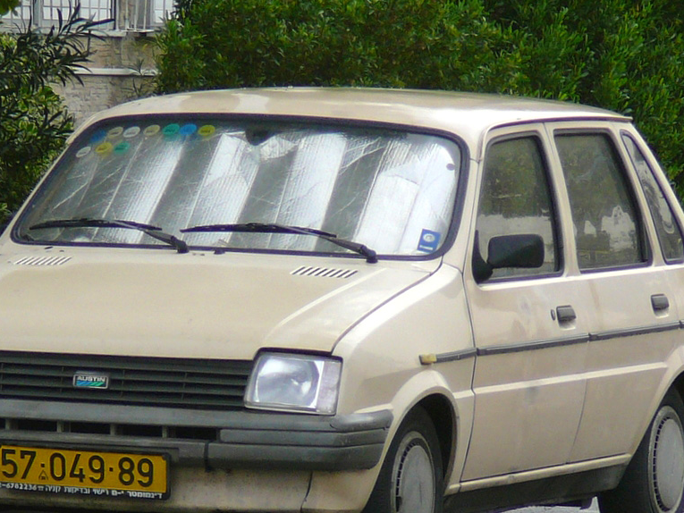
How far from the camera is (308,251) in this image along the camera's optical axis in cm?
1459

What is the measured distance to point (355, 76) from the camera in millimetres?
26825

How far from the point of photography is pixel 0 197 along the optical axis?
86.5 feet

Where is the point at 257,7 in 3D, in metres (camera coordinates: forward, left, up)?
(26.91, 0.57, 1.68)

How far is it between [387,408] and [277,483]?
493 mm

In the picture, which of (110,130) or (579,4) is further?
(579,4)

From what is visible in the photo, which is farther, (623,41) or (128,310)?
(623,41)

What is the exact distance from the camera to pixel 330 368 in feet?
42.6

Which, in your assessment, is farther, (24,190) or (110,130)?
(24,190)

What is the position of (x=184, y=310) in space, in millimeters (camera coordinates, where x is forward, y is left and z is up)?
(13406, 531, -182)

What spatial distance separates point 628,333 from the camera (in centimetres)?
1666

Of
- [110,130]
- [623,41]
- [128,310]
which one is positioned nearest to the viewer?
[128,310]

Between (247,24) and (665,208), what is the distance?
9.18 m

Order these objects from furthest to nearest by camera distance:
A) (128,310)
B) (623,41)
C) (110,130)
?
(623,41) → (110,130) → (128,310)

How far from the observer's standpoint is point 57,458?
1319 centimetres

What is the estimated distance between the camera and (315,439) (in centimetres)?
1277

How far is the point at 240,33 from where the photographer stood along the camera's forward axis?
88.7ft

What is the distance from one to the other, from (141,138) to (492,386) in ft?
6.48

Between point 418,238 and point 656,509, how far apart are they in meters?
3.06

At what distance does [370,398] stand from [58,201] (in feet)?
9.67

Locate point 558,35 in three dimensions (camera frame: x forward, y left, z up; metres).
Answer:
(30.68, -1.67, 1.71)

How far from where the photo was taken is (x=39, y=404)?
13.2 meters

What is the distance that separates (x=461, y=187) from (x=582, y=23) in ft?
54.8
